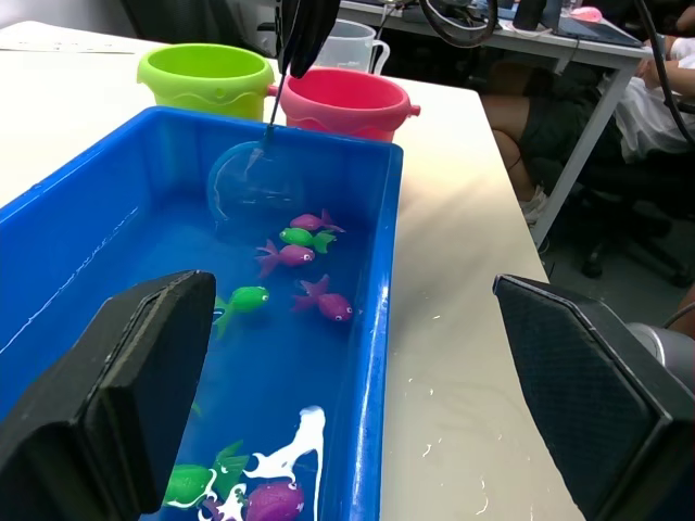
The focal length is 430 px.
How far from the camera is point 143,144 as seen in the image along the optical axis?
11.70 inches

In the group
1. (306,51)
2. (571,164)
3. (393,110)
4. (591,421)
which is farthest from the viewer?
(571,164)

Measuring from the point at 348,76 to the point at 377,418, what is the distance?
13.54 inches

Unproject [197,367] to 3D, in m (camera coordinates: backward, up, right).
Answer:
(-0.085, -0.021, -0.029)

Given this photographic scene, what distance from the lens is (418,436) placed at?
22.4 cm

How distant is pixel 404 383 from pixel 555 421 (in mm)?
181

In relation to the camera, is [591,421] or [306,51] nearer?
[591,421]

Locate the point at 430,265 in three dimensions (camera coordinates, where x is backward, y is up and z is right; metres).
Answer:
(-0.342, -0.004, 0.068)

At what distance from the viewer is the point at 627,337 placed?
0.215 ft

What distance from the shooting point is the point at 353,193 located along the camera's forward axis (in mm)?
326

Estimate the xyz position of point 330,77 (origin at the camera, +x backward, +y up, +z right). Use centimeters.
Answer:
(-40.2, 17.2, -1.4)

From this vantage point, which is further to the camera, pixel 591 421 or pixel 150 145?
pixel 150 145

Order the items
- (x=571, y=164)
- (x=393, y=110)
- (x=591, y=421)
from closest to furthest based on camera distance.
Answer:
1. (x=591, y=421)
2. (x=393, y=110)
3. (x=571, y=164)

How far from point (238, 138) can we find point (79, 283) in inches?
5.57

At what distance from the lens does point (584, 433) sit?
66 millimetres

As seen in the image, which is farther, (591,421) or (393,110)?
(393,110)

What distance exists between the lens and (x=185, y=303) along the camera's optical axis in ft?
0.250

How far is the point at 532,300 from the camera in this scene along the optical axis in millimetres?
82

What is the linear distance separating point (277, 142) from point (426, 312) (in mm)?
160

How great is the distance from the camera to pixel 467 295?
0.318m

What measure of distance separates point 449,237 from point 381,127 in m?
0.112

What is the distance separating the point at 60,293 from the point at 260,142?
15.9 cm

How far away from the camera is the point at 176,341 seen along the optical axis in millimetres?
71
